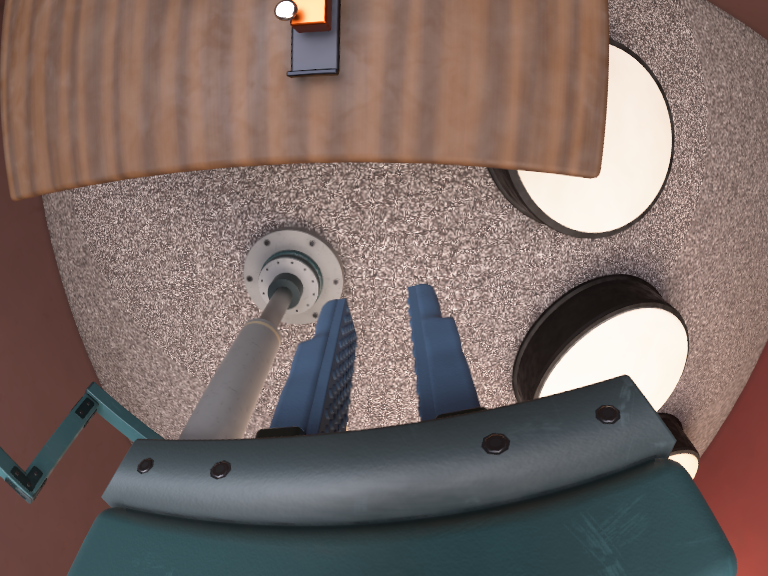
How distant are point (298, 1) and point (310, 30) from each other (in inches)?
1.43

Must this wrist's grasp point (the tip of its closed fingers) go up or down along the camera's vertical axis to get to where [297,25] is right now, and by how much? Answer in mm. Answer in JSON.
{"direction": "up", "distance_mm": 258}

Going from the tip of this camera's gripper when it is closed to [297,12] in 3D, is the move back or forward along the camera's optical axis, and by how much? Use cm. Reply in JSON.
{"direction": "forward", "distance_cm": 12.1}

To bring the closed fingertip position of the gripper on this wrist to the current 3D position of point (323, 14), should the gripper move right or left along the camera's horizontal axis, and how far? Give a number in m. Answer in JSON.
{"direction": "left", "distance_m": 0.055}

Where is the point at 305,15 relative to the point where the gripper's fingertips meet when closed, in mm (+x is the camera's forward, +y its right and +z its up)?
(122, -72, 265)

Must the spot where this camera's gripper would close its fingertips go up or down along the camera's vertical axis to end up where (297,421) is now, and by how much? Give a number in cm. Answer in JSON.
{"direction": "down", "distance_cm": 2.3}

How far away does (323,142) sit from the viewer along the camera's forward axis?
1.218ft

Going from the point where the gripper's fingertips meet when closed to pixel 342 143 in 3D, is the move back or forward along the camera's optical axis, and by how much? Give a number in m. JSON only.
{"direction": "forward", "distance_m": 0.220}

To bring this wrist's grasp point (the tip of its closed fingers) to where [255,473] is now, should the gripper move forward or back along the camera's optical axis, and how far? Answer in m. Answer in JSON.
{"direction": "back", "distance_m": 0.094}

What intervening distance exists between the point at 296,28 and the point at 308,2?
3.0 cm

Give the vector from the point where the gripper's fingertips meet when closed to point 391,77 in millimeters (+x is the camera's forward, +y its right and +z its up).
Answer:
(189, 9, 229)

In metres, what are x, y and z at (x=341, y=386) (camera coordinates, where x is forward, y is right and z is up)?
(0.114, -0.014, -0.031)

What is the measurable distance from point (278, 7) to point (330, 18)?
0.059m

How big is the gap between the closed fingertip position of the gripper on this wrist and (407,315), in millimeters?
1289

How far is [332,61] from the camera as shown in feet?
1.071

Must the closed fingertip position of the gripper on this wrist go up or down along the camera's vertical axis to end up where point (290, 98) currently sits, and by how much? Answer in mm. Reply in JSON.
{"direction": "up", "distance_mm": 212}

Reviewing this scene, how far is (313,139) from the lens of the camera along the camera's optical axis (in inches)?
14.56

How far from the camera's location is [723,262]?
1.317 metres

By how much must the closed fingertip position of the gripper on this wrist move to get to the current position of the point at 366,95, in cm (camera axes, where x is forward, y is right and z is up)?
(19.7, -1.7, 21.1)

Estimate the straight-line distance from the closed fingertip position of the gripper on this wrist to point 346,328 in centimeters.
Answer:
2.2
